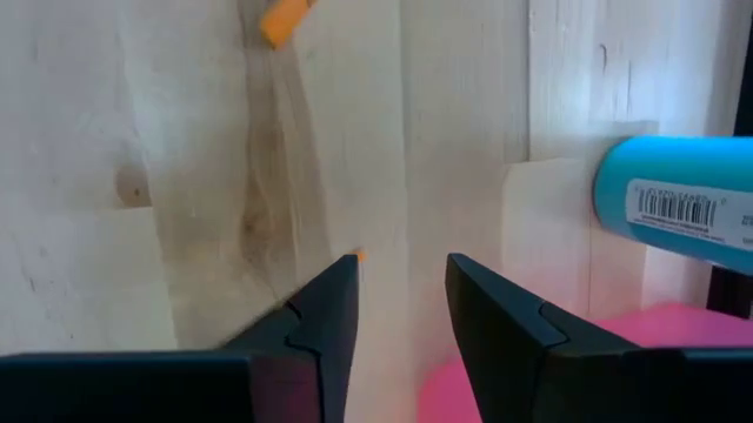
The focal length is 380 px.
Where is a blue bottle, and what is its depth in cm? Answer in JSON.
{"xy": [681, 201], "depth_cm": 13.8}
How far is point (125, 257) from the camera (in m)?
0.123
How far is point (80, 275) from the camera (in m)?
0.120
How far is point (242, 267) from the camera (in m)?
0.135
